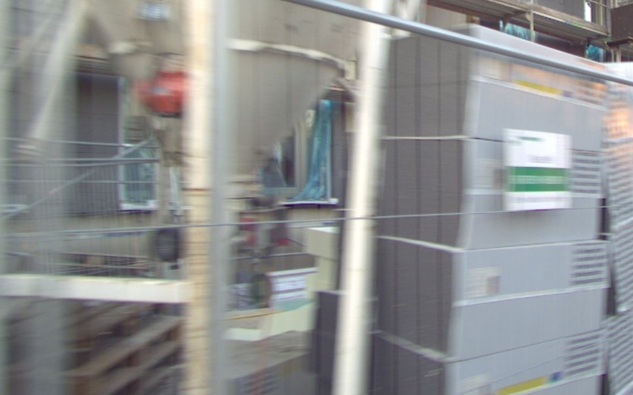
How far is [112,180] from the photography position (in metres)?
1.28

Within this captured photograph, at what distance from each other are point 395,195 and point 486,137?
527 mm

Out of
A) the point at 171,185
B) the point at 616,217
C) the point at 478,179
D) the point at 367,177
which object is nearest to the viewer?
the point at 478,179

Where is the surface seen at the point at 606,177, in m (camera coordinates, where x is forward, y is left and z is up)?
(2.84, -1.40, 0.09)

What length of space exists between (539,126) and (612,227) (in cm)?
78

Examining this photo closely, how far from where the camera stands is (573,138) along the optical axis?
263 centimetres

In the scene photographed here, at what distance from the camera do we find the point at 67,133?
1.37m

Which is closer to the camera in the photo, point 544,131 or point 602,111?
point 544,131

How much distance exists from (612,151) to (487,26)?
1168mm

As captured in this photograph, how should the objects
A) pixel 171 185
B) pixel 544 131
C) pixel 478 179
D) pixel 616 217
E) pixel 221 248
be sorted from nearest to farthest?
pixel 478 179 → pixel 544 131 → pixel 616 217 → pixel 221 248 → pixel 171 185

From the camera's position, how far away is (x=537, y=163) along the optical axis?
243 cm

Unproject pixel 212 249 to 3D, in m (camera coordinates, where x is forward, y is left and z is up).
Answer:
(3.54, 0.55, -0.27)

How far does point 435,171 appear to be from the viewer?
2010 mm

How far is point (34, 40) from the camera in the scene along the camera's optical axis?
1302 mm

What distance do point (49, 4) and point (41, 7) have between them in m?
0.04

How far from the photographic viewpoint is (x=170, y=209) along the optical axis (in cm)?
927

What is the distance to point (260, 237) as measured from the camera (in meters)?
3.50

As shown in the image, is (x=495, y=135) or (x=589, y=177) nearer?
(x=495, y=135)

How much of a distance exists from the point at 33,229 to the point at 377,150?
6.80 metres

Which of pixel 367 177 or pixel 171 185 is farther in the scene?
pixel 171 185

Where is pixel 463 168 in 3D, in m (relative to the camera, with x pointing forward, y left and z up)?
(2.31, -0.56, 0.11)

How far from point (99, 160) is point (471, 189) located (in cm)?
137

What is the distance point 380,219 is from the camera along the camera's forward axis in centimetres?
263
